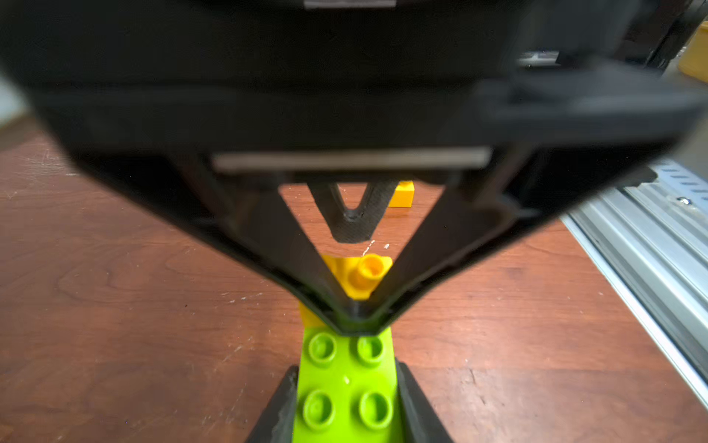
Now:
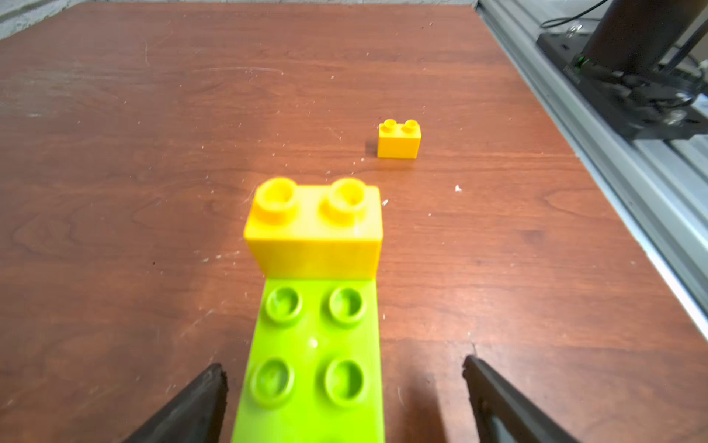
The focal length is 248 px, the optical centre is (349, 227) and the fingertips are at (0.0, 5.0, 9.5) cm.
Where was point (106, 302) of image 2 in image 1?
[144, 342]
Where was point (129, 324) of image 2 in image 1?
[166, 361]
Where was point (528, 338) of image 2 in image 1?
[517, 363]
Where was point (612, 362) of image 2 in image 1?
[590, 382]
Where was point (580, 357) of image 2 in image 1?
[563, 378]
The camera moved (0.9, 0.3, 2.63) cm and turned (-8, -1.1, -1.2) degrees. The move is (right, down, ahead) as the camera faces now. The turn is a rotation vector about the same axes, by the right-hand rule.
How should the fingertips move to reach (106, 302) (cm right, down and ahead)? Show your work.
Match in image 1: (144, 342)
Lens distortion: small
Corrected for the turn = (144, 342) rotated by (8, 1.1, 1.2) degrees = (160, 297)
Shift in x = 160 − 106 = 54 px
Pixels from centre = 160 − 349 = -189 px
Depth = (focal length × move right − pixels from centre × move ahead) ÷ shift = (248 × 0.9 − (-189) × 2.63) ÷ 54 = (223.2 − (-497.07)) ÷ 54 = 720.27 ÷ 54 = 13.3 cm
Right of the camera ≈ -13.0 cm
Down from the camera ≈ 3.7 cm
From the fingertips = (right, down, depth) − fingertips = (-13.0, 3.7, 13.3) − (0.0, 5.0, 9.5) = (-13.0, -1.3, 3.8) cm
Is that point where the fingertips would close? no
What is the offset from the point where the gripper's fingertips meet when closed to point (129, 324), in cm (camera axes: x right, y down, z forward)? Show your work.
Match in image 1: (166, 361)
Lens distortion: small
Corrected for the turn = (166, 361) rotated by (8, 1.1, 1.2) degrees = (182, 314)
Shift in x = 182 − 129 = 53 px
Pixels from centre = 182 − 349 = -167 px
Depth = (focal length × move right − pixels from centre × move ahead) ÷ shift = (248 × 0.9 − (-167) × 2.63) ÷ 53 = (223.2 − (-439.21)) ÷ 53 = 662.41 ÷ 53 = 12.5 cm
Right of the camera ≈ -11.1 cm
Down from the camera ≈ 4.5 cm
From the fingertips = (right, down, depth) − fingertips = (-11.1, 4.5, 12.5) − (0.0, 5.0, 9.5) = (-11.1, -0.5, 3.0) cm
Is that point where the fingertips would close? no
